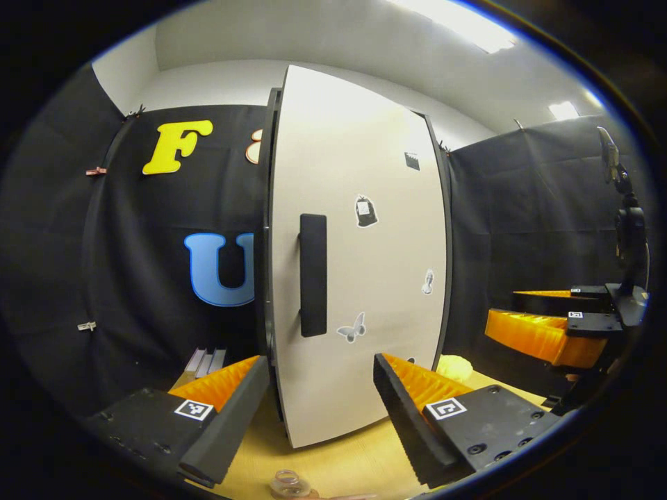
Camera-to-point at x=246, y=119 range?
79.9 cm or so.

In this picture, how far from the camera is the point at x=458, y=346?
Roughly 90.9 cm.

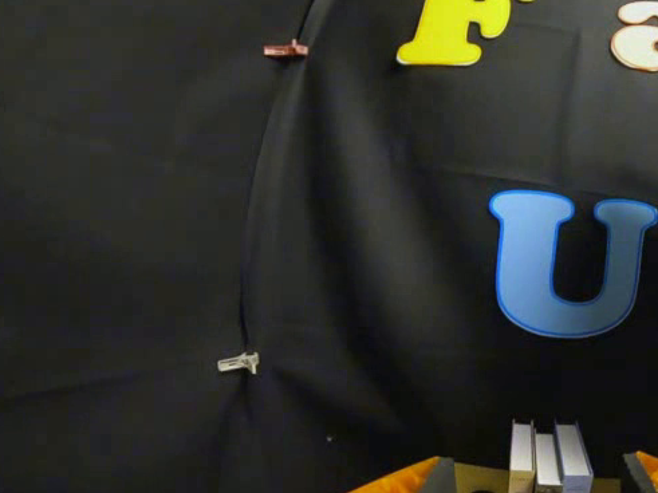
Camera-to-point at x=492, y=2 range?
76.2 cm or so.

In this picture, how far from the camera is the point at x=463, y=382?
Roughly 76.8 cm.

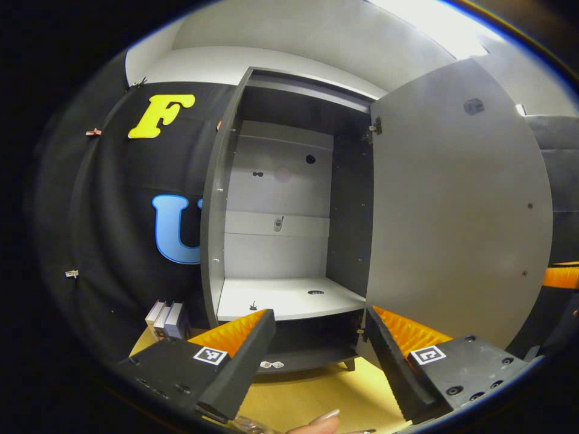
Camera-to-point at x=323, y=154 range?
68.5 cm or so.

In this picture, how far from the camera is the point at x=401, y=276?
Roughly 30.9 cm.

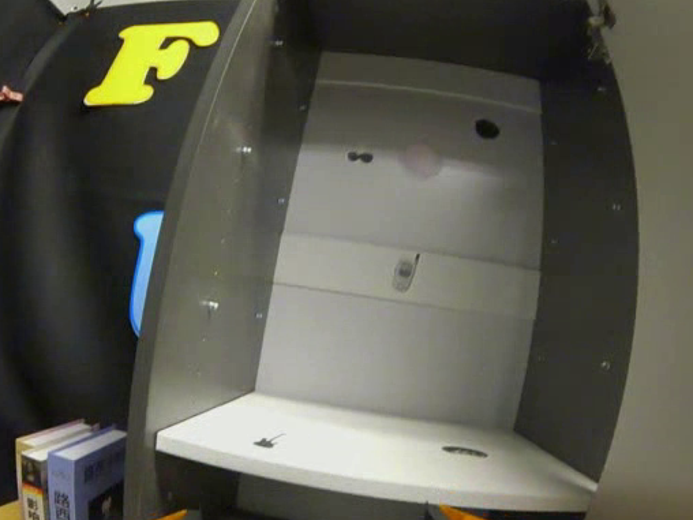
Camera-to-point at x=599, y=389 range?
33.4 cm or so.

In this picture, how far from the camera is the point at x=666, y=392?
Roughly 22.0 cm.

